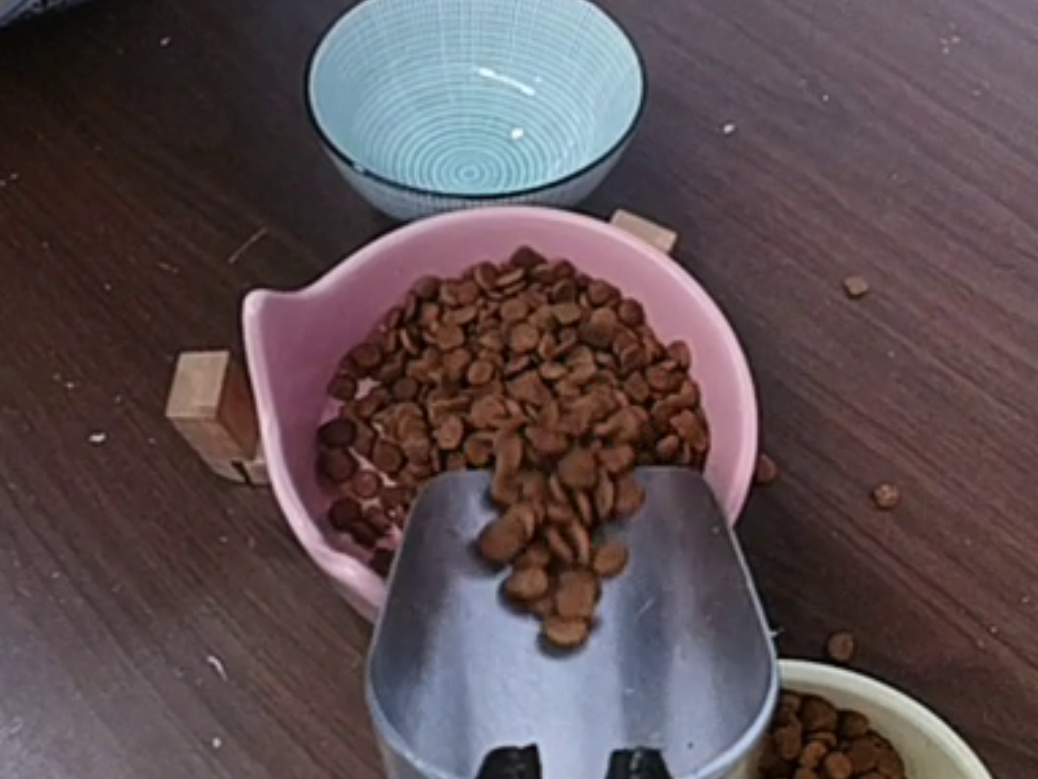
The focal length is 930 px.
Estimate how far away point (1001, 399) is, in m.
0.309
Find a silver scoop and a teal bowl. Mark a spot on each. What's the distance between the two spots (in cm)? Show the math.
Silver scoop: pixel (671, 676), depth ~ 11.5 cm
Teal bowl: pixel (467, 91), depth ~ 33.2 cm
Offset in the image plane ~ 13.3 cm
Depth offset = 33.2 - 11.5 = 21.7 cm
Total distance = sqrt(offset in the image plane**2 + depth offset**2) = sqrt(13.3**2 + 21.7**2) = 25.5 cm
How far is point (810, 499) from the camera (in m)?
0.281
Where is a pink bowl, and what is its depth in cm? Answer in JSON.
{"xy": [303, 330], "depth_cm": 23.9}
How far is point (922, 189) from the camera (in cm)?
36.5
